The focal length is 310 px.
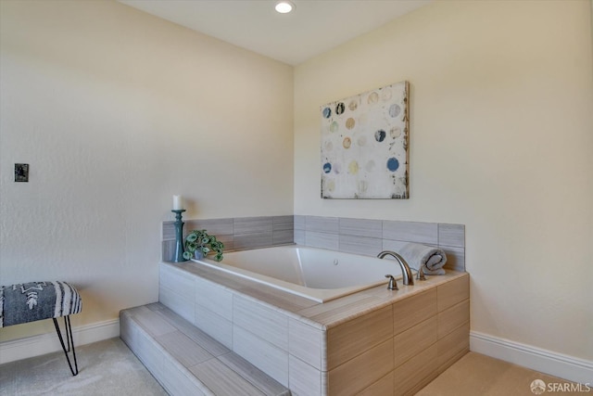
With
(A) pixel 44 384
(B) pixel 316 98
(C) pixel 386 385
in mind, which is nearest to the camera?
(C) pixel 386 385

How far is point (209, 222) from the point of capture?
2.79 m

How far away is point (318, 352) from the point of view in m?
1.21

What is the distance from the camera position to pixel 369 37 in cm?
271

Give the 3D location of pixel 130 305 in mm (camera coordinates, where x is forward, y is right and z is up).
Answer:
(2369, -1252, -809)

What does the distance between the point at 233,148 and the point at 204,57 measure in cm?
83

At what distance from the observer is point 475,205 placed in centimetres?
207

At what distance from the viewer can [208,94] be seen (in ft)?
9.17

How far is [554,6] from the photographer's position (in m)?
1.78

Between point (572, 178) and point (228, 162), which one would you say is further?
point (228, 162)

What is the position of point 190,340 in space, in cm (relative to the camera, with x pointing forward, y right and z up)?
(179, -60, -81)

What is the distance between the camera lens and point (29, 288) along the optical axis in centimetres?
178

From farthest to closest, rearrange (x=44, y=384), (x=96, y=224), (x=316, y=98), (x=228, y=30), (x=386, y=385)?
(x=316, y=98), (x=228, y=30), (x=96, y=224), (x=44, y=384), (x=386, y=385)

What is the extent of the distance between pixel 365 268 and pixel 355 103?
1408mm

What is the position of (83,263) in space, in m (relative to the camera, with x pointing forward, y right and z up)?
(2.17, -1.47, -0.45)

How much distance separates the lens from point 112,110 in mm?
2293

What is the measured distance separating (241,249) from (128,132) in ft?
4.52

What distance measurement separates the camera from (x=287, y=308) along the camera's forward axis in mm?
1415

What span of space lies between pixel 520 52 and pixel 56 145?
2.98 metres

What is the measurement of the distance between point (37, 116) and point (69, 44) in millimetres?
547

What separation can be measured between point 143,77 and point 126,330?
187 cm

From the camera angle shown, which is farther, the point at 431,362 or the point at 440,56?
the point at 440,56

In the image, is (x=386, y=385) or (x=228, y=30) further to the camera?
(x=228, y=30)
